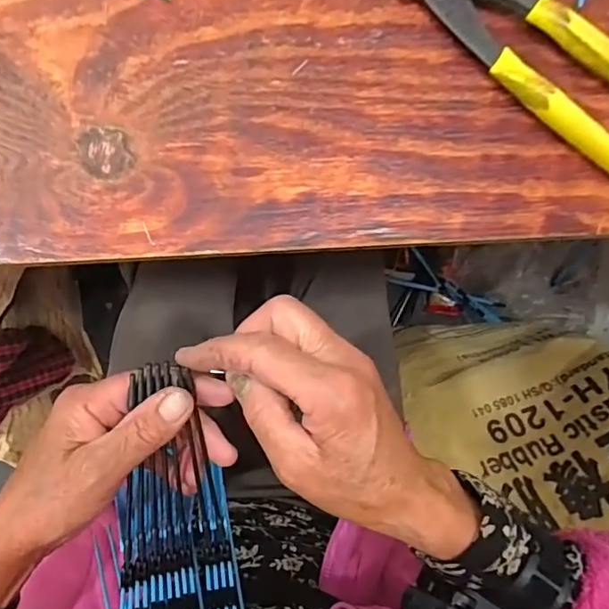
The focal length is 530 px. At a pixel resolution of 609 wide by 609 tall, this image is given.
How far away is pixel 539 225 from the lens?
345 mm

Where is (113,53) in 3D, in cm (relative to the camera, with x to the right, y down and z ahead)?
(-10.8, -13.4, 31.3)

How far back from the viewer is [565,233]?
349 mm

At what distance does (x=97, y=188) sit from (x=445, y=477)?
0.25m

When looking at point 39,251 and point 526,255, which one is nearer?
point 39,251

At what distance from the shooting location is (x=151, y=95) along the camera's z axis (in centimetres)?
31.5

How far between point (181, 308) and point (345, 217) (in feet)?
0.82

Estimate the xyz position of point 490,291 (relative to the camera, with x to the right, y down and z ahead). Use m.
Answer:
(0.352, -0.007, 1.128)

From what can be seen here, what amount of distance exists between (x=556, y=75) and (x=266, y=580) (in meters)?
0.35

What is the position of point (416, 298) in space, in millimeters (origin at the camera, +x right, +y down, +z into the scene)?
(217, 4, 1144)

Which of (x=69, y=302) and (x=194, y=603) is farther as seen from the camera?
(x=69, y=302)

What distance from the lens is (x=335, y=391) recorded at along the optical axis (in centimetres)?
24.8

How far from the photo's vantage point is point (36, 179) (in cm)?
30.1

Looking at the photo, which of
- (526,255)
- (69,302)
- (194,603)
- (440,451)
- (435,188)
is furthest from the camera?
(526,255)

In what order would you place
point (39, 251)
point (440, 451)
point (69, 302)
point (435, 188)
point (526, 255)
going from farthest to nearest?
point (526, 255), point (69, 302), point (440, 451), point (435, 188), point (39, 251)

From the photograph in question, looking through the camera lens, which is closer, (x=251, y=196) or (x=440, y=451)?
(x=251, y=196)

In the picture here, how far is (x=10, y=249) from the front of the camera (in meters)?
0.30

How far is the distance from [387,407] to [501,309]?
3.069 feet

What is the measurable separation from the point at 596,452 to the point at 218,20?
0.72 metres

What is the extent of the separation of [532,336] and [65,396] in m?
0.85

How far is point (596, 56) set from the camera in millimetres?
342

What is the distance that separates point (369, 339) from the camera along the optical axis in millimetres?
537

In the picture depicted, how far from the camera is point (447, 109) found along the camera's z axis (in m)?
0.34
